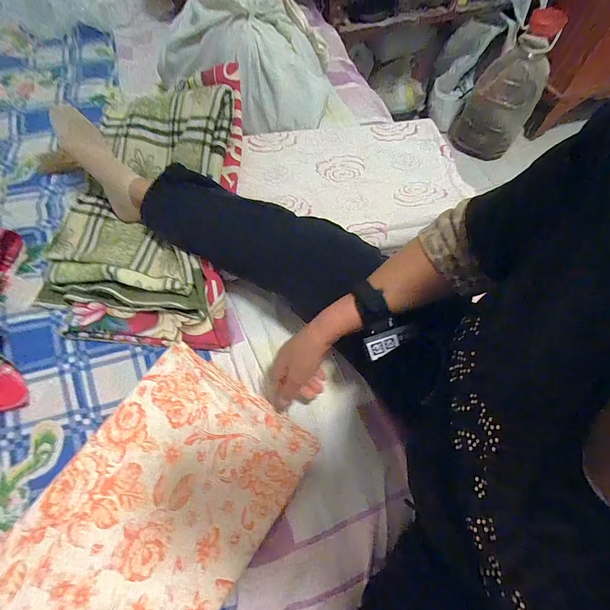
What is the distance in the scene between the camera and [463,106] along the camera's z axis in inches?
64.47

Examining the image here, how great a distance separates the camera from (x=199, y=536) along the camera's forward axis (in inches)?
16.63

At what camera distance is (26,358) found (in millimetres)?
553

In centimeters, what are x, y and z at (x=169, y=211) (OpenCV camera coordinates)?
(-23.4, -16.2, 56.0)

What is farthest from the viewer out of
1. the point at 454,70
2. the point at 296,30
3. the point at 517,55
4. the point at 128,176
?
the point at 454,70

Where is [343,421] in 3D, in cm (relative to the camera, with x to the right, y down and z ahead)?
(5.9, 17.9, 50.0)

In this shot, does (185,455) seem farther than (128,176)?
No

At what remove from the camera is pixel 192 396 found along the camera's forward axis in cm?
49.0

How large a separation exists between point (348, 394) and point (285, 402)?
4.61 inches

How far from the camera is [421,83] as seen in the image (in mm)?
1697

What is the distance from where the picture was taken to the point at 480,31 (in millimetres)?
1533

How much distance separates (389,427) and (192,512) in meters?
0.301

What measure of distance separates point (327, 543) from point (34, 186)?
87.4cm

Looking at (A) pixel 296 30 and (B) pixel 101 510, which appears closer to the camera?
(B) pixel 101 510

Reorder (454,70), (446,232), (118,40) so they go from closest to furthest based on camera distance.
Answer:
(446,232) → (118,40) → (454,70)

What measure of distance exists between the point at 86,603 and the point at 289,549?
252mm

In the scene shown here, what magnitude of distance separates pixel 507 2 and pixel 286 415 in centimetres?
215.5

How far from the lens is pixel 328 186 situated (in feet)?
2.069

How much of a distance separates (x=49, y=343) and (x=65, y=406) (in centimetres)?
12.2

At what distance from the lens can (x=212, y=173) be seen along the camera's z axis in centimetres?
59.8

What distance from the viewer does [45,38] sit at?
0.958 meters

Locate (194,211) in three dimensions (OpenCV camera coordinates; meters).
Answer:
(-0.189, -0.159, 0.553)

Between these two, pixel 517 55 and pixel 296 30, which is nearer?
pixel 296 30
